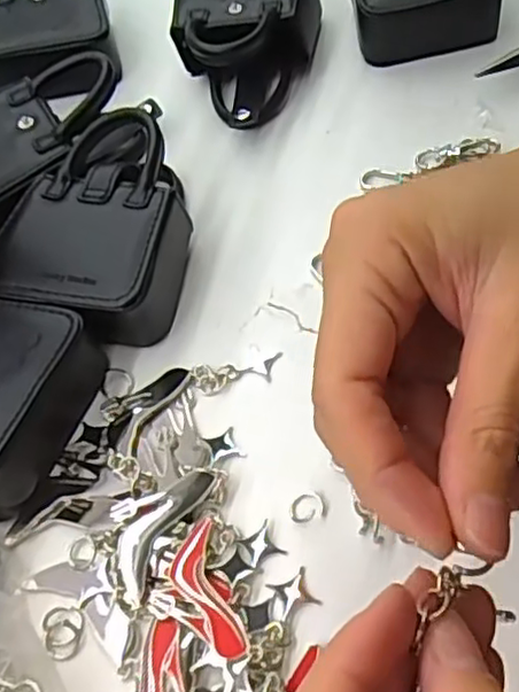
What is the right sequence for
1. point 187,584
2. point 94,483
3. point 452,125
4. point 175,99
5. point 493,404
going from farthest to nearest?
1. point 175,99
2. point 452,125
3. point 94,483
4. point 187,584
5. point 493,404

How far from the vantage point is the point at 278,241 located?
33.4cm

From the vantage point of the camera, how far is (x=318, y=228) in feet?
1.09

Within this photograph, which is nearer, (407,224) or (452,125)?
(407,224)

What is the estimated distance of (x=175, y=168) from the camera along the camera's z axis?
36.5 centimetres

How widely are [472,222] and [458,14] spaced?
9.89 inches

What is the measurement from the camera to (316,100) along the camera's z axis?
379 mm

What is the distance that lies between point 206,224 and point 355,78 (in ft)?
0.40

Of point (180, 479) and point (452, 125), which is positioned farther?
point (452, 125)

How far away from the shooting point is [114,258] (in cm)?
29.5

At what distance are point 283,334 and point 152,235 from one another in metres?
0.07

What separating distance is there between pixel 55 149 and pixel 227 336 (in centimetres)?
12.0

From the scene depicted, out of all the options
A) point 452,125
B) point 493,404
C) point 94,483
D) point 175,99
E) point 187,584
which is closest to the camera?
point 493,404

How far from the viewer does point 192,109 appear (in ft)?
1.28

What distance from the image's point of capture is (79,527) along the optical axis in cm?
27.5

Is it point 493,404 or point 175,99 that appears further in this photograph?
point 175,99

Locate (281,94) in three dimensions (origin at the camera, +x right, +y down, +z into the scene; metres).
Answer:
(0.012, -0.135, 0.382)

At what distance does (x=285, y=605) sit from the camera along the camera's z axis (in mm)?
250

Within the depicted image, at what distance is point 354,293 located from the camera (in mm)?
169

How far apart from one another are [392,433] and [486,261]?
0.05 metres

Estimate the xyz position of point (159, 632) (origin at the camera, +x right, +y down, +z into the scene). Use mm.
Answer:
(-32, 93, 248)

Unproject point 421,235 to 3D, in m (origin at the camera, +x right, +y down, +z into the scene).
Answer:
(0.038, -0.026, 0.167)
